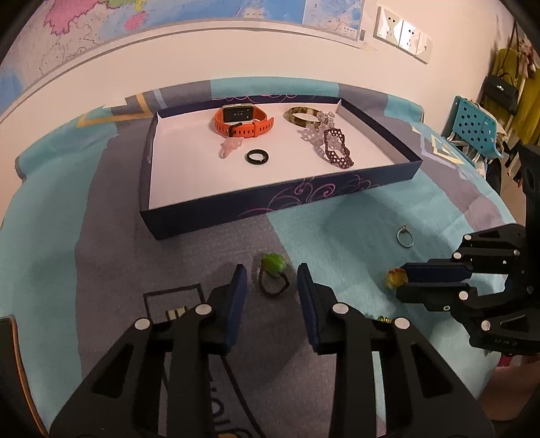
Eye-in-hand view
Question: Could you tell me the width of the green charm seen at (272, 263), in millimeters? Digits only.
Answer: 15

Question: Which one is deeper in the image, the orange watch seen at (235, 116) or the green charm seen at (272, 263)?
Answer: orange watch

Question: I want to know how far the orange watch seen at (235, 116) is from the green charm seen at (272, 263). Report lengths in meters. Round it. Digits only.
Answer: 0.21

